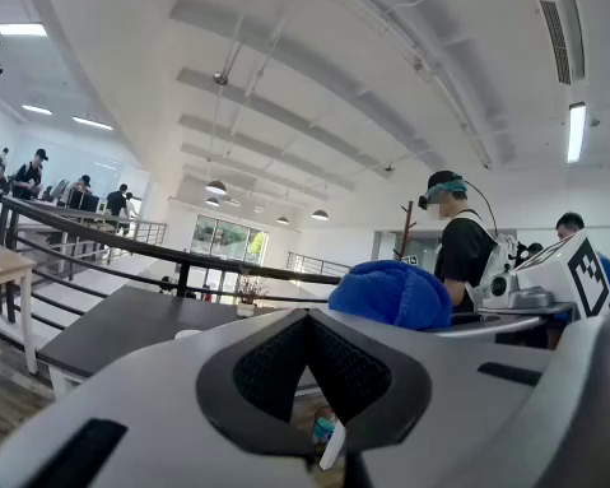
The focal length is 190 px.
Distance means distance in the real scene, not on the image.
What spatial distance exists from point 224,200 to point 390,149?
532.9 centimetres

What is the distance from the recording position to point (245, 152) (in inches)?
183.21

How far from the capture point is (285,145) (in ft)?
14.246

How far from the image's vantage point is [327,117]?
10.495 feet

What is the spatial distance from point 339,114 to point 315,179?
257.5cm

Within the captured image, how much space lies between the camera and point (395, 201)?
483.7 cm

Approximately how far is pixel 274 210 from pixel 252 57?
505.9cm

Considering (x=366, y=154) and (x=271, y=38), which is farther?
(x=366, y=154)

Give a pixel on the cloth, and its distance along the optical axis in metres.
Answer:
(392,296), 0.131 metres

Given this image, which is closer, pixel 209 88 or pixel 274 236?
pixel 209 88

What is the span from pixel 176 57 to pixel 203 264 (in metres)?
3.505

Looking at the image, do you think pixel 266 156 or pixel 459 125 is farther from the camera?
pixel 266 156

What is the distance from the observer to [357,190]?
5.664 meters

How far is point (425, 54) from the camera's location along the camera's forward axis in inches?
48.03

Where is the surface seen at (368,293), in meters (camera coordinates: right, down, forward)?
(0.045, 0.036, 0.135)

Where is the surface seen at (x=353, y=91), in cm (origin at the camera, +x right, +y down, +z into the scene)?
(75.5, -231.0, 233.7)

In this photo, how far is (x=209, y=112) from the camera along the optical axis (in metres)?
3.395

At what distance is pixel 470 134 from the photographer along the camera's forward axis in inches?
84.90
